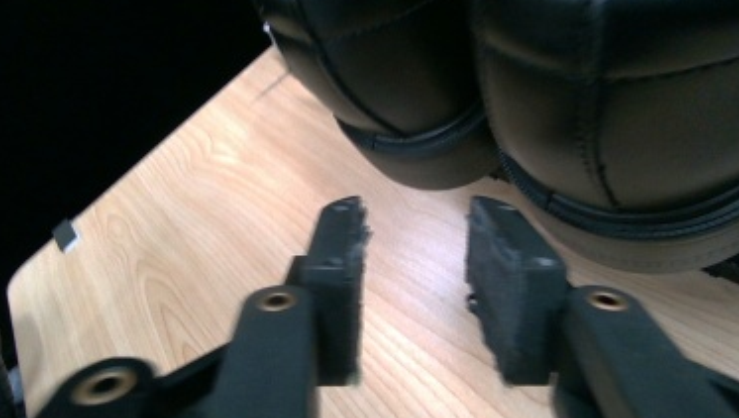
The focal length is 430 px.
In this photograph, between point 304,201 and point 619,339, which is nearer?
point 619,339

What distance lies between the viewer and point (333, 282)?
7.5cm

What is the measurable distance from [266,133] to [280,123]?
0.02 meters

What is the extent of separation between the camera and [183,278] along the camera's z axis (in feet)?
1.16

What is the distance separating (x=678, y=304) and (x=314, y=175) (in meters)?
0.26

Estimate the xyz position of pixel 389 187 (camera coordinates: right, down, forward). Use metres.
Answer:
(0.015, -0.016, 0.321)

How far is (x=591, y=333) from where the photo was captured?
62 mm

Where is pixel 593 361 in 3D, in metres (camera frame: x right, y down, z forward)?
(0.032, 0.022, 0.060)

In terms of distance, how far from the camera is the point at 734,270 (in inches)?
7.61

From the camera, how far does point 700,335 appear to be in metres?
0.19

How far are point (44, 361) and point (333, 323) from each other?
40.5 cm

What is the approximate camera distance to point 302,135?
0.40 metres

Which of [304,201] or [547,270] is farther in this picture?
[304,201]

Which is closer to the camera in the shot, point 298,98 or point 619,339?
point 619,339

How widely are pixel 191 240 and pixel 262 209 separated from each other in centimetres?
7.2

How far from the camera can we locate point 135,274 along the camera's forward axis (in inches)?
15.01

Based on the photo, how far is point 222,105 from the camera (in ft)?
1.63
